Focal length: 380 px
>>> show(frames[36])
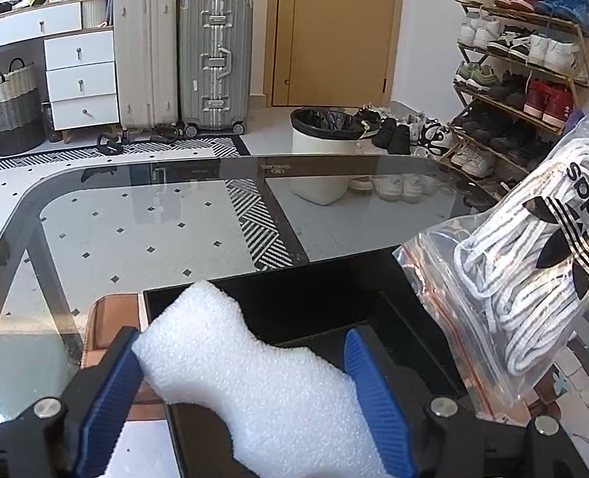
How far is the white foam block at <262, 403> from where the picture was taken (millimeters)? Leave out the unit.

99

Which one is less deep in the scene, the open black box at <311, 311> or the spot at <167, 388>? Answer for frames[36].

spot at <167, 388>

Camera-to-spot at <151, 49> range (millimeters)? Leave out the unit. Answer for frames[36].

1491

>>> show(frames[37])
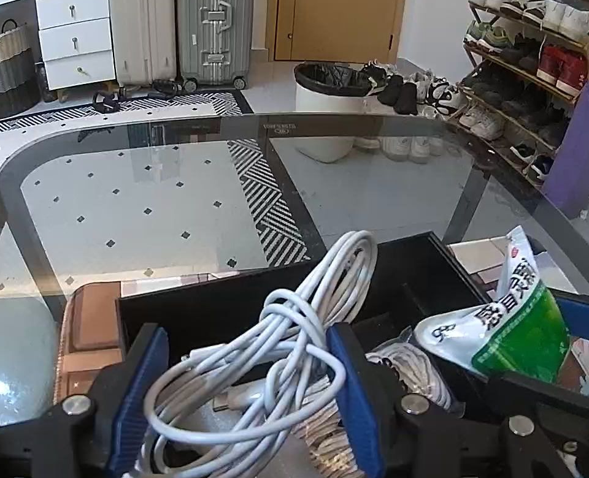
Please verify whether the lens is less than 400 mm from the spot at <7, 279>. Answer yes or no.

yes

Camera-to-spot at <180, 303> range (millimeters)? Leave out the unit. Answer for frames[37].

163

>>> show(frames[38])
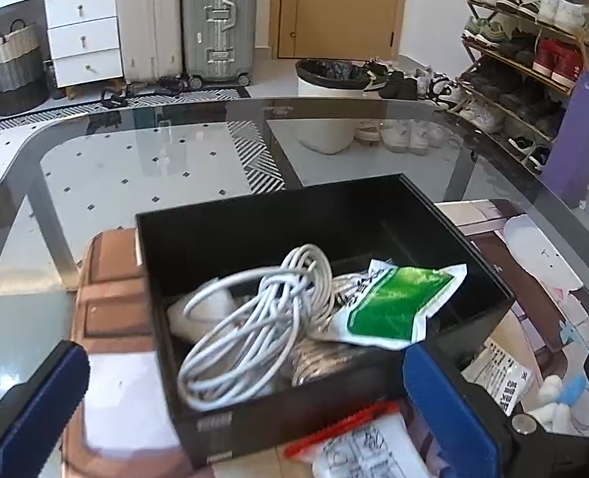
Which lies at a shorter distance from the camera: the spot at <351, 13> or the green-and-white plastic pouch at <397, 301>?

green-and-white plastic pouch at <397, 301>

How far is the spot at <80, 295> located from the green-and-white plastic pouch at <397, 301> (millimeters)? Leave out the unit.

207

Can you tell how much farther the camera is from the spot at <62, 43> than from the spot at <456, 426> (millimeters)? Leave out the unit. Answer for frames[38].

1273

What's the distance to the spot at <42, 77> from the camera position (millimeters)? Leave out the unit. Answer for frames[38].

1511

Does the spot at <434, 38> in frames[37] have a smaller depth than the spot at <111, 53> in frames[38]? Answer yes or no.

no

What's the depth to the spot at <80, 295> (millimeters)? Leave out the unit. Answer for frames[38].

231

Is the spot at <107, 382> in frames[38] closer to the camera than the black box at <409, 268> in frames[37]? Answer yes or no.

yes

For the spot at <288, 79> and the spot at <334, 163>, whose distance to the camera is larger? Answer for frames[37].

spot at <288, 79>

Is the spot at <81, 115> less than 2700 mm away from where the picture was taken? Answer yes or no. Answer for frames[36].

yes

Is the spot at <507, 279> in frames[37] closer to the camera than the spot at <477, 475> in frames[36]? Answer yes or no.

no

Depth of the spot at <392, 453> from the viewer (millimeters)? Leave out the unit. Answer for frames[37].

68

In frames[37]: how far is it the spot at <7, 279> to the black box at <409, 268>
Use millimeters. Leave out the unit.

297

